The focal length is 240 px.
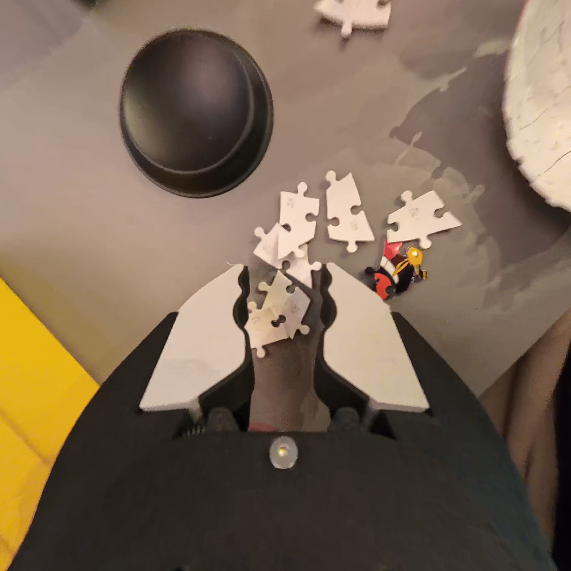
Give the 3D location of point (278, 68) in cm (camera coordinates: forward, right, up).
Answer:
(13.7, -0.4, 12.4)

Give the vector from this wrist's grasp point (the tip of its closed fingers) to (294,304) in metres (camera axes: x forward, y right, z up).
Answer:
(0.006, 0.005, -0.022)

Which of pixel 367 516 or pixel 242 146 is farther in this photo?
pixel 242 146

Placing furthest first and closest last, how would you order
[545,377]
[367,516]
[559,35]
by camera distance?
[545,377]
[559,35]
[367,516]

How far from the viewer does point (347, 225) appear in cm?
14.1

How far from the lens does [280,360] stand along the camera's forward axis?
0.155 m

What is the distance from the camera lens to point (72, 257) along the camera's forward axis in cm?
15.6

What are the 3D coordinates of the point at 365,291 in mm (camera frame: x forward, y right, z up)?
(103, 34, -3)

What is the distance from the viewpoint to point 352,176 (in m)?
0.138

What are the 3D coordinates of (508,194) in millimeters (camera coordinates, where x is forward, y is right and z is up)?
(137, 127, 52)

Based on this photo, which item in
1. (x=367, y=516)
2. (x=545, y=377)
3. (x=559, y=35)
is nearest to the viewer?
(x=367, y=516)

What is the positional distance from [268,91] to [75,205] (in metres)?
0.138

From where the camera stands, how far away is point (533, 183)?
117 mm

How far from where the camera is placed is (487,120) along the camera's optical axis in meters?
0.133

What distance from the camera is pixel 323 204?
14.4 cm

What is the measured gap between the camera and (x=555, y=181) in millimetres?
123

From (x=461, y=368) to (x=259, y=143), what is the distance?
0.182m

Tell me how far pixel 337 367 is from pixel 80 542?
6.0 cm

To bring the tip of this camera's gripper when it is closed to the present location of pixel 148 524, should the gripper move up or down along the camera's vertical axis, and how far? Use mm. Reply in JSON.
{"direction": "down", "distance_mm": 50}

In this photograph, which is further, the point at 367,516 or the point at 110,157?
the point at 110,157

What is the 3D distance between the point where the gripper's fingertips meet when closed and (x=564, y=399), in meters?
0.203

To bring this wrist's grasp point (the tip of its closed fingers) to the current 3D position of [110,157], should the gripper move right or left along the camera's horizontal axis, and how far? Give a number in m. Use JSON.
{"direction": "left", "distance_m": 0.109}

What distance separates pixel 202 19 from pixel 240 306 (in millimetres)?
167

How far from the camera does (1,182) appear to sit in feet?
0.503

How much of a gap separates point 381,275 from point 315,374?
0.088m

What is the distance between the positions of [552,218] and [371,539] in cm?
18.6
